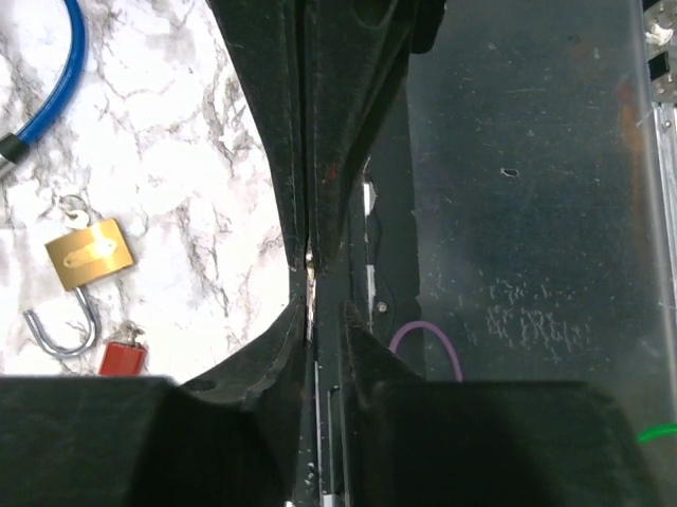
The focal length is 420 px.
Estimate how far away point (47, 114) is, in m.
0.40
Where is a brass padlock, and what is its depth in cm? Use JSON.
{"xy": [88, 254], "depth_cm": 39.5}
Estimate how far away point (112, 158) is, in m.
0.42
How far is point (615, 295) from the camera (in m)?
0.55
